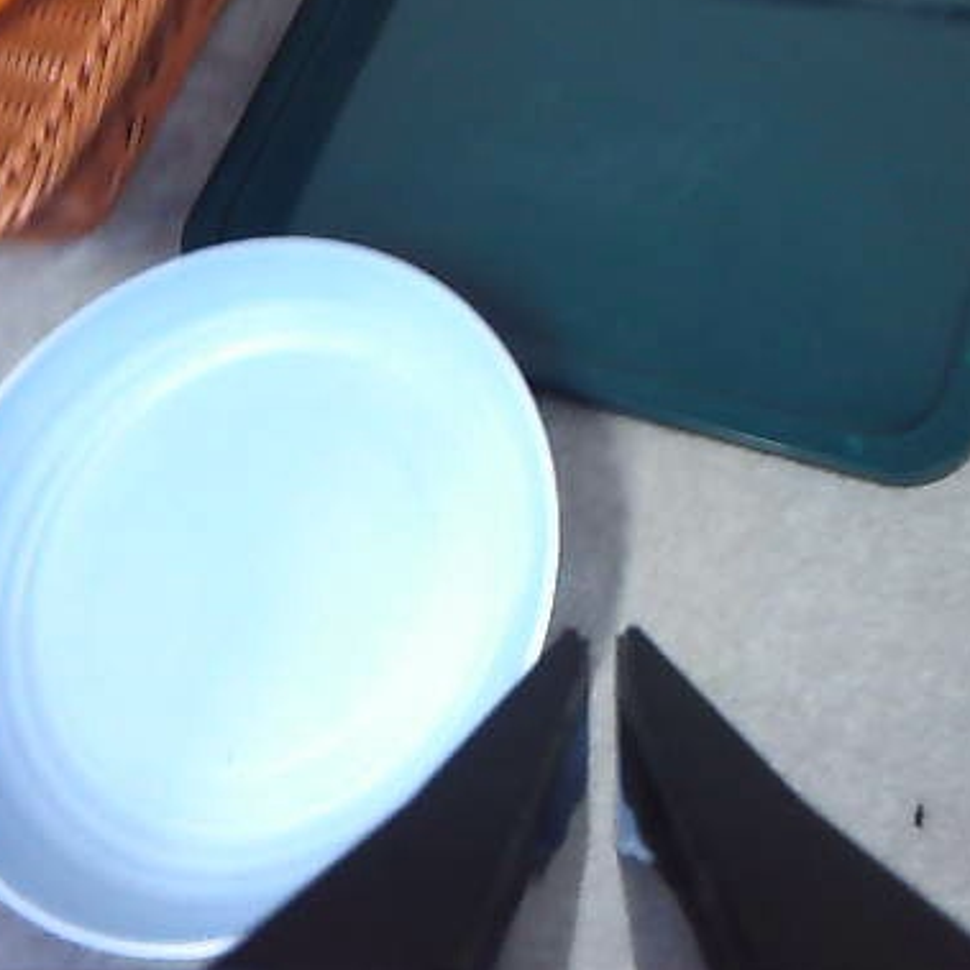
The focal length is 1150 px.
is the light-blue plate near (221, 582) down or up from the flat dark tray near (679, 188) in the frame Down.
Can you tell me whether moving the gripper 13 cm forward would bring its fingertips beyond the light-blue plate near (221, 582)? No.
Determine if the light-blue plate near (221, 582) sits right or left of the flat dark tray near (679, 188) in the picture. Left.
